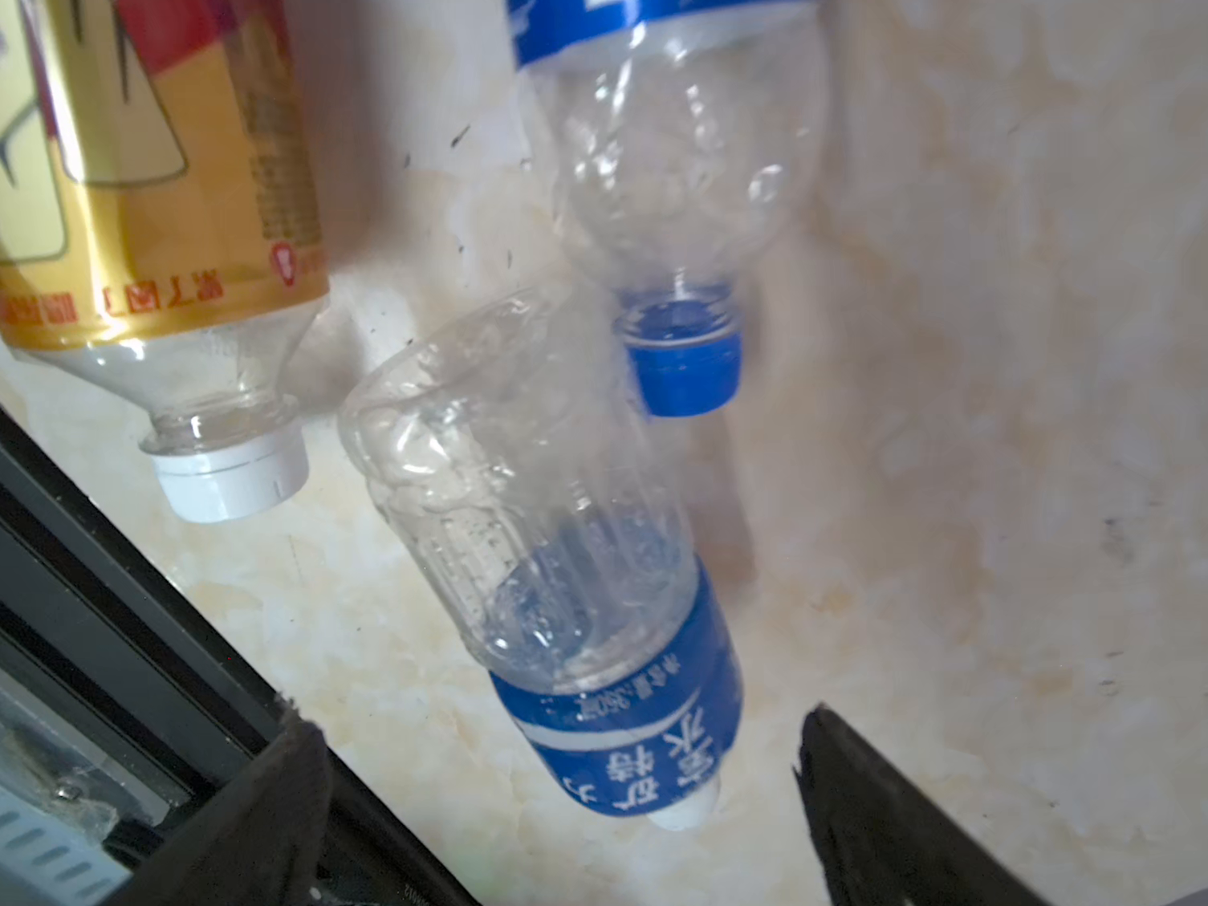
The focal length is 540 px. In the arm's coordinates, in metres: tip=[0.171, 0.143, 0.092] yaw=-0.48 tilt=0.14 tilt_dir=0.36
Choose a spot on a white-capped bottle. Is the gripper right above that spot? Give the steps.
White-capped bottle: pixel (538, 562)
Spot straight below the gripper: (545, 642)
Gap right in the picture ≈ -0.002 m
Gap up in the picture ≈ 0.018 m
Picture right, in the arm's axes = (cos(yaw), sin(yaw)) = (cos(-0.48), sin(-0.48)) = (0.887, -0.462)
Picture up, in the arm's axes = (-sin(yaw), cos(yaw)) = (0.462, 0.887)
Move = gap right * picture right + gap up * picture up = -0.002 * (0.887, -0.462) + 0.018 * (0.462, 0.887) = (0.007, 0.017) m
Goal = tip + move = (0.171, 0.143) + (0.007, 0.017) = (0.178, 0.160) m
Distance to move = sqrt(0.007^2 + 0.017^2) = 0.018 m
Lined up (within 0.02 m)? 0.018 < 0.02, so yes
